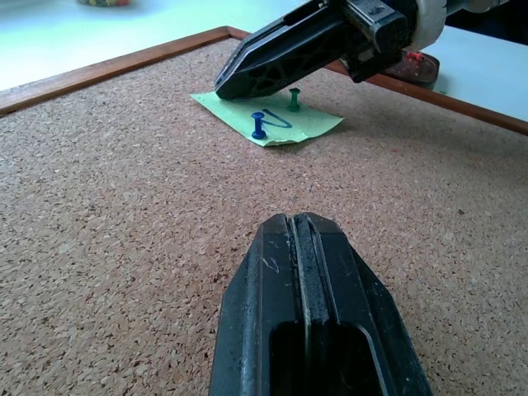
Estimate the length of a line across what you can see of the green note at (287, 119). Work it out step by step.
Physical span ~ 7.2 cm
Endpoints: (219, 118), (341, 120)
Span in pixels = sqrt((341 - 219)**2 + (120 - 118)**2) = 122 px
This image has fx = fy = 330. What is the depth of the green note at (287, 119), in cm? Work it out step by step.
Distance from the camera = focal length * physical span / span in pixels = 330 * 7.2 / 122 = 19.5 cm
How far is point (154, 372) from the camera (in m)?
0.082
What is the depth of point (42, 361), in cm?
8.1
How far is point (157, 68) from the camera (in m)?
0.217
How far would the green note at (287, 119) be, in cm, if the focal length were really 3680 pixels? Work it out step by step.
Distance from the camera = focal length * physical span / span in pixels = 3680 * 7.2 / 122 = 217.2 cm
